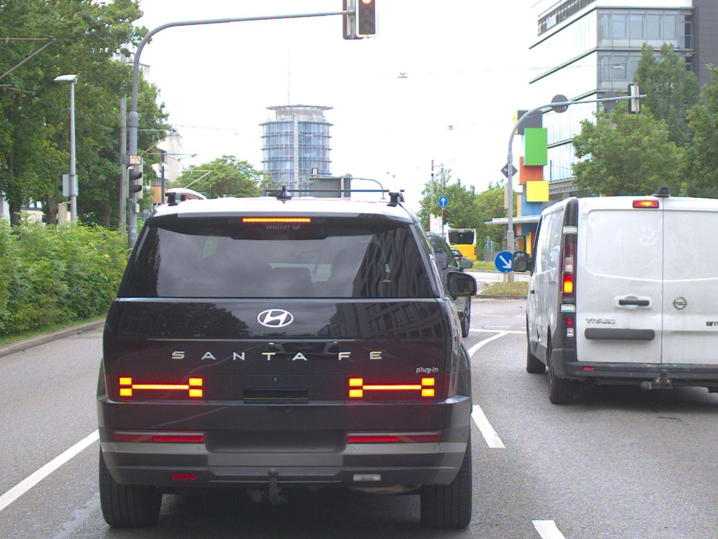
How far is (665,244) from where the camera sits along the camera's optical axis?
14.3 meters

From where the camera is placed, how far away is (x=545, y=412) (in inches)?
575

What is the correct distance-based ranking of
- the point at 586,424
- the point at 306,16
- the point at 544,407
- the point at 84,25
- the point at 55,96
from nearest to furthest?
the point at 586,424 < the point at 544,407 < the point at 306,16 < the point at 84,25 < the point at 55,96

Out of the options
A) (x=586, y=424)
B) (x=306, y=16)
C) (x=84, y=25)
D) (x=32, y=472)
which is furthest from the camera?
(x=84, y=25)

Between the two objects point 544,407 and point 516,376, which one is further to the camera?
point 516,376

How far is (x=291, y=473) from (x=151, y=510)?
92 cm

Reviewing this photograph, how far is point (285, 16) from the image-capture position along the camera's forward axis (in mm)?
32521

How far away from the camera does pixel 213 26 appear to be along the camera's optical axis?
3294 cm

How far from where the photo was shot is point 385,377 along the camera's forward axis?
7.30m

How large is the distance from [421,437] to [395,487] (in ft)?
0.83

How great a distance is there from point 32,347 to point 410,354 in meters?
16.7

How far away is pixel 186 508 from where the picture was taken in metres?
8.07

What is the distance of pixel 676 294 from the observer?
14205 mm

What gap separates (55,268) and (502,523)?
16.8m

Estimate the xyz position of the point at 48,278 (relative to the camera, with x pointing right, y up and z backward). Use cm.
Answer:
(-478, -14, -2499)

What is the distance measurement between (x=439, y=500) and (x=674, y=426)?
6033 millimetres

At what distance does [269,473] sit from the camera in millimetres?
7499

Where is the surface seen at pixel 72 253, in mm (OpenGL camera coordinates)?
(-4696, 266, -26637)

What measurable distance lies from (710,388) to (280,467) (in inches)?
301

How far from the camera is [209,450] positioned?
7.35 metres

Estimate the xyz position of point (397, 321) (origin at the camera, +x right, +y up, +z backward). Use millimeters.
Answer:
(176, -234, -7376)

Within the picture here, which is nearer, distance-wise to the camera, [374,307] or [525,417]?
[374,307]
